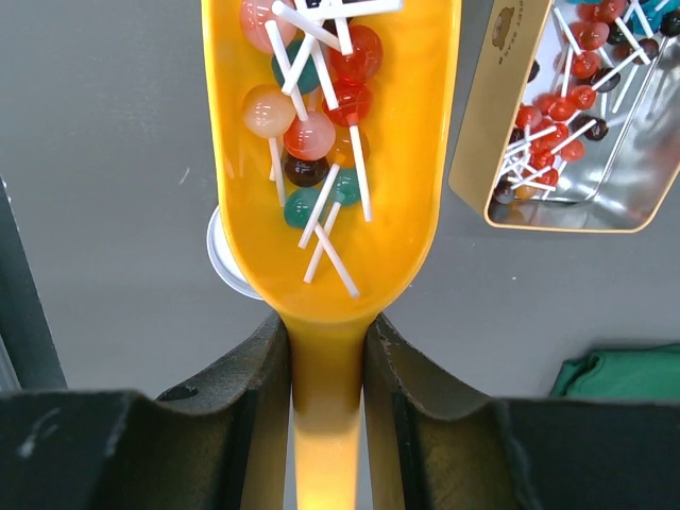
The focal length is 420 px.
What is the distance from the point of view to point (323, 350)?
0.117 metres

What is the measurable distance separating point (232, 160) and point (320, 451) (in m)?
0.095

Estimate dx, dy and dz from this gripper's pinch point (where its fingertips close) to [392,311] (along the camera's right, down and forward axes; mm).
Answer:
(43, 20, 163)

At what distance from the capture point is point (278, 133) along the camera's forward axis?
11.3cm

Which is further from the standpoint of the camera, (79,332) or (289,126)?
(79,332)

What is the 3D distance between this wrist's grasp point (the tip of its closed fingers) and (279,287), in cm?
3.6

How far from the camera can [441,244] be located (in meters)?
0.290

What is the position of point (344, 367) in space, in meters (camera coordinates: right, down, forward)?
(0.001, 0.031, 0.120)

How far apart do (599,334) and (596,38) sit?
257 mm

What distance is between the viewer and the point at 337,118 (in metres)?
0.115

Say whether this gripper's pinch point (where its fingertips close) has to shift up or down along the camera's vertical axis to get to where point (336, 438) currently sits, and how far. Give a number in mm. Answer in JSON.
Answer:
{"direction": "down", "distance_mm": 37}

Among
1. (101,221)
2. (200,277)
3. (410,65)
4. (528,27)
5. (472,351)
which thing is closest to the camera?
(410,65)

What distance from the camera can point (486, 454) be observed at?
40mm

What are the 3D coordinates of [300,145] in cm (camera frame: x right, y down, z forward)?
(-1.1, -3.2, 11.6)

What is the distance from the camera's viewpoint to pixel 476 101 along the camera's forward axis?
233mm

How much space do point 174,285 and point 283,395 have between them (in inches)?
7.25

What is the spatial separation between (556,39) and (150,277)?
0.279m

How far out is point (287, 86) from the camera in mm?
104

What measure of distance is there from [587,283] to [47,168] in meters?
0.382

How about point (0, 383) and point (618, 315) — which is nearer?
point (0, 383)

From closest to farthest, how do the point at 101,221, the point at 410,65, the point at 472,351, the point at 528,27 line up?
the point at 410,65 → the point at 528,27 → the point at 101,221 → the point at 472,351

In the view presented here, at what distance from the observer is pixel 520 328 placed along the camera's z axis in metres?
0.348

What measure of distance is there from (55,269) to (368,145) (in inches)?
8.66

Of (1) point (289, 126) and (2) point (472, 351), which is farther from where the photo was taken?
(2) point (472, 351)

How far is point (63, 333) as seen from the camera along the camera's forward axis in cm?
27.0

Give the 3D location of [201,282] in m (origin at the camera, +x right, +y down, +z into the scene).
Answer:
(-0.090, 0.015, 0.270)

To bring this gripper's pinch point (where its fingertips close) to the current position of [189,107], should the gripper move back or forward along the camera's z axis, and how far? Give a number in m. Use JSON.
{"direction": "forward", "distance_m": 0.068}
